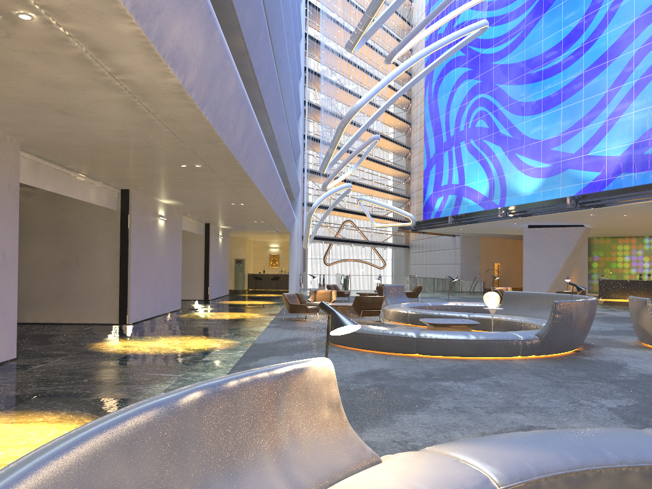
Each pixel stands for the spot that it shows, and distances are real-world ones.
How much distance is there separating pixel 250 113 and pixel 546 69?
76.8 ft

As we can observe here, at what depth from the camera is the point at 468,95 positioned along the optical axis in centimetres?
3498

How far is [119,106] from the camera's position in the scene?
6966 mm

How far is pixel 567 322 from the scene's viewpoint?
9.74m

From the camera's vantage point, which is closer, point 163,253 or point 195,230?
point 163,253

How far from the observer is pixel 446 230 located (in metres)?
38.5

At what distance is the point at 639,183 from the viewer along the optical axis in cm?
2285

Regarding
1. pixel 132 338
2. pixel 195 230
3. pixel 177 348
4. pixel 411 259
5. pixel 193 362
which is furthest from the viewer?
pixel 411 259

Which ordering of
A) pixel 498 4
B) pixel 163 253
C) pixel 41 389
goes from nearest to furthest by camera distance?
pixel 41 389 < pixel 163 253 < pixel 498 4

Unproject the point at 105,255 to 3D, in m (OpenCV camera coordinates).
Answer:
(-5.59, -0.22, 14.30)

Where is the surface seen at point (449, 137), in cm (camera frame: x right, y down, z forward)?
(810, -832, 3710)

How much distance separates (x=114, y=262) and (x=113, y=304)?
1065 mm

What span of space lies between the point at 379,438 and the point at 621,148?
912 inches

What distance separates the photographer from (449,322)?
11790 millimetres

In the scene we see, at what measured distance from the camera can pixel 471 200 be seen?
34.5 meters

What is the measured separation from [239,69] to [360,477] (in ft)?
45.3

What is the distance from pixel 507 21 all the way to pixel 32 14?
31.7 meters

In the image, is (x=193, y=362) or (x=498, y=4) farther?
(x=498, y=4)

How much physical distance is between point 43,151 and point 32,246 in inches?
211

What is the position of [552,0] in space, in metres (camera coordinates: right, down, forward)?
(11.19, -12.99, 27.90)

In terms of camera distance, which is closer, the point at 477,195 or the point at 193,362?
the point at 193,362

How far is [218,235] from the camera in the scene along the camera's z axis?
26918mm

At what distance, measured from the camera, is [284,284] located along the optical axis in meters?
37.7
